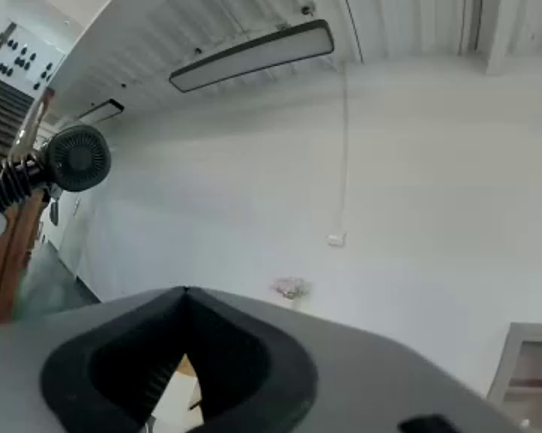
**Question:** Pixel (96, 30) from the hair dryer at (75, 161), distance?
**Answer:** Straight line: 1.92 m.

**Question:** Distance of pixel (39, 96) relative to pixel (261, 59)?
**Answer:** Straight line: 2.98 m.

**Question:** Pixel (131, 60) or the hair dryer at (75, 161), which one's closer?
**Answer:** Pretty sure it's the hair dryer at (75, 161).

**Question:** Roughly how far is pixel (36, 259) from pixel (187, 153) in the actual scene?
**Answer:** I'd say 3.24 m.

**Question:** Depth to pixel (187, 153), please.
**Answer:** Somewhere near 2.15 m.

**Question:** Which is farther from the spot the photo was taken from, pixel (261, 59) or pixel (39, 96)?
**Answer:** I'd go with pixel (39, 96).

